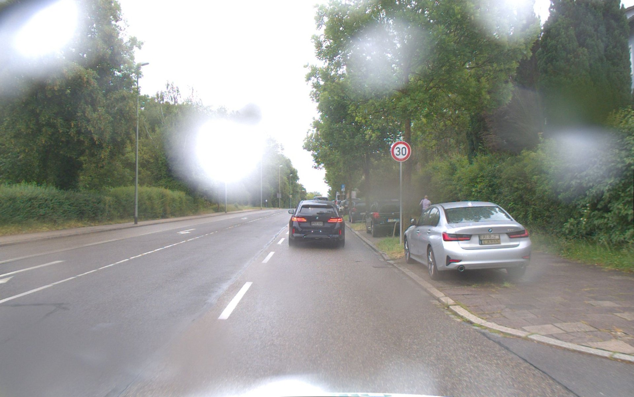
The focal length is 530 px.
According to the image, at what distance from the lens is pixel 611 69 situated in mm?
18330

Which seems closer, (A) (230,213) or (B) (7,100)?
(B) (7,100)

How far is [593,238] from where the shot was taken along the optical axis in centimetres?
1376

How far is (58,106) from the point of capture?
104 feet

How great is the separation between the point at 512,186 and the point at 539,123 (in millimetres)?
3791

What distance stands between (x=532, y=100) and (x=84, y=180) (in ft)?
95.6

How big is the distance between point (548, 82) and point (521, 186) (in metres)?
3.53

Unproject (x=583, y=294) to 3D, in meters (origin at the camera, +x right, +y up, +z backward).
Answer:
(4.17, -1.50, -8.49)

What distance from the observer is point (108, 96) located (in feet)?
113

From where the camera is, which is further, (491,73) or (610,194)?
(491,73)

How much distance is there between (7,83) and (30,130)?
2.48 meters

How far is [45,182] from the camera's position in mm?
31183

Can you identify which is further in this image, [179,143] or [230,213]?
[230,213]

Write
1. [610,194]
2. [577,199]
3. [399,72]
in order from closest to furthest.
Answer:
[610,194] → [577,199] → [399,72]

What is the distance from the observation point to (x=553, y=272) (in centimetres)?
1050

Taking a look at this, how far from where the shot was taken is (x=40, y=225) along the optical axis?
25941mm

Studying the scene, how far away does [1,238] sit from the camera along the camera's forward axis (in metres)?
21.9

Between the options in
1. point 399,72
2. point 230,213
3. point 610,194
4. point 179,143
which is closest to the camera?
point 610,194

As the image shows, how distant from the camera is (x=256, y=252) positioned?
1527 centimetres

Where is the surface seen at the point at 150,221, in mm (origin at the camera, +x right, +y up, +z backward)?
(-13052, -1864, -40511)

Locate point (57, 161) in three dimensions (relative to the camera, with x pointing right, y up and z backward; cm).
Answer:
(-1621, 198, -3270)

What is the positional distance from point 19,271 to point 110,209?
80.5 ft

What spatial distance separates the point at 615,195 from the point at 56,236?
20938mm
